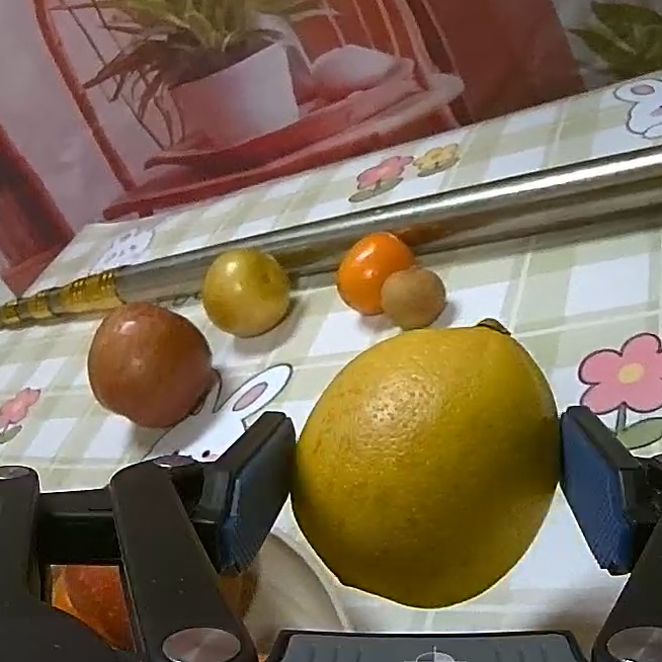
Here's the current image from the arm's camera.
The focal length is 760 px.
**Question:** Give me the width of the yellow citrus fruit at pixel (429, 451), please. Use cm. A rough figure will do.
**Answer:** It measures about 4 cm.

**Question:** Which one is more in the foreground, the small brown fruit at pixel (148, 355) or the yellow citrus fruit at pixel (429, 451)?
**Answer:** The yellow citrus fruit, it seems.

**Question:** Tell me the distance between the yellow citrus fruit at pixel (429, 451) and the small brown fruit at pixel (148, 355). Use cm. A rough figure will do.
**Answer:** I get 26 cm.

